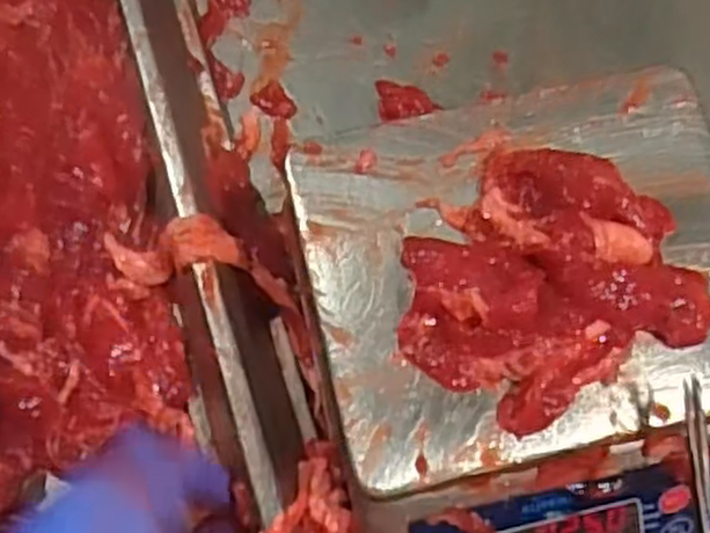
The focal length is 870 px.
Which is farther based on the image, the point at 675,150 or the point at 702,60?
the point at 702,60

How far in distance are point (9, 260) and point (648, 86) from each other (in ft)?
1.235

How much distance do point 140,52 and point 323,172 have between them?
0.188 metres

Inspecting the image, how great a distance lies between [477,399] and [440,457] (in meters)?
0.032

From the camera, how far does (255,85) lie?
627mm

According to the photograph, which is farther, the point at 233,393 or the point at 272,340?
the point at 272,340

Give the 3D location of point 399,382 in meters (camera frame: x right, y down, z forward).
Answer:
(0.021, 0.055, 0.413)

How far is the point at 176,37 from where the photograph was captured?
614mm

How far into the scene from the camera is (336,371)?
0.418 meters

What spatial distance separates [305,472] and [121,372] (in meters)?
0.125

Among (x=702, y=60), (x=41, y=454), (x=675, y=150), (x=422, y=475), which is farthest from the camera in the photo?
(x=702, y=60)

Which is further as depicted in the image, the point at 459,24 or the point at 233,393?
the point at 459,24

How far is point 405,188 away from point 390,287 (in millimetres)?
55

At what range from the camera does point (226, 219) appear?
549 millimetres

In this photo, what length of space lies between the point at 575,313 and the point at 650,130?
120 millimetres

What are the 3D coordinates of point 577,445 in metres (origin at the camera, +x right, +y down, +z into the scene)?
(0.104, 0.084, 0.406)

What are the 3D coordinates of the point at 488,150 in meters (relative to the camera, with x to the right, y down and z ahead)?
(0.069, -0.060, 0.450)

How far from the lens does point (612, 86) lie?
469 millimetres

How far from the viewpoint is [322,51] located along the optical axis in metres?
0.639

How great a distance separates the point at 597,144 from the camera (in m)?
0.454

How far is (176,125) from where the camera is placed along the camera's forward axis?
0.553m

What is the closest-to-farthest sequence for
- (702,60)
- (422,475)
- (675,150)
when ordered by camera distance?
(422,475)
(675,150)
(702,60)

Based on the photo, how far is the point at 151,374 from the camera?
51.9cm
